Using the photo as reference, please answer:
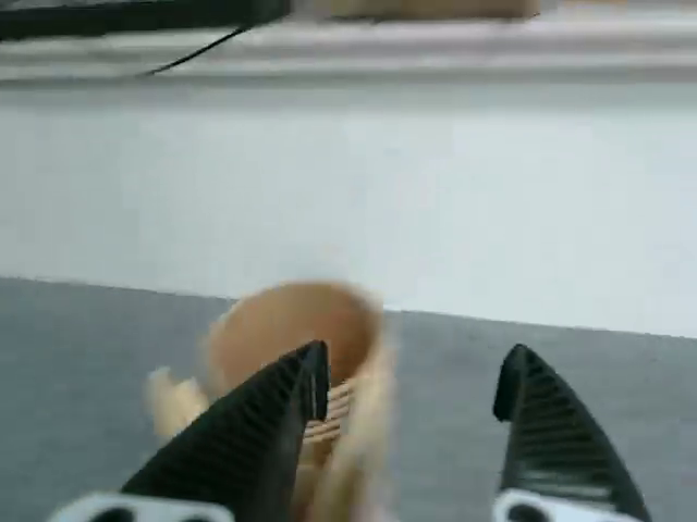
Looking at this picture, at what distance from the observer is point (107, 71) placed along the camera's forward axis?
412 millimetres

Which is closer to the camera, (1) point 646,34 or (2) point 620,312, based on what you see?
(1) point 646,34

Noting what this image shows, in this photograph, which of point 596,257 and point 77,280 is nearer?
point 596,257

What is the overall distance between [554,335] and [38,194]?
546 mm

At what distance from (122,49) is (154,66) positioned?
0.092ft

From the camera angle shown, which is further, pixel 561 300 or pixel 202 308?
pixel 202 308

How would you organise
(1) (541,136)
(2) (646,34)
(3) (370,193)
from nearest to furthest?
(2) (646,34) < (1) (541,136) < (3) (370,193)

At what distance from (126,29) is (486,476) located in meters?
0.45

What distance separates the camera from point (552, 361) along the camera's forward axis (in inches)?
17.02

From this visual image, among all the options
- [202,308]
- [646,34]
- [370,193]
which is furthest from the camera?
[202,308]

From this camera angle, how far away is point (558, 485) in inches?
3.13

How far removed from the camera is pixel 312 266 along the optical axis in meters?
0.50

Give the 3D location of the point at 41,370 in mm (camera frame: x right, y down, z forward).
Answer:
(-293, 100, 452)

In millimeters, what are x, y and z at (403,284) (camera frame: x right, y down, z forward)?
(42, 23, 487)

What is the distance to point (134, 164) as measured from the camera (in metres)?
0.48

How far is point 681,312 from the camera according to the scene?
1.437ft

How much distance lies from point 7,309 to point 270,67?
1.328ft

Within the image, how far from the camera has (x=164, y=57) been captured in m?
0.40

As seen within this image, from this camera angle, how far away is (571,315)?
464 mm

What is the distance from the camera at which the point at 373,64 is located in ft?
1.21

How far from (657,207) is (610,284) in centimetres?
7.9

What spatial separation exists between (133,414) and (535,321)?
36.7 cm

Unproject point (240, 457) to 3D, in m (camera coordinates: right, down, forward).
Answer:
(-0.021, 0.034, 0.086)
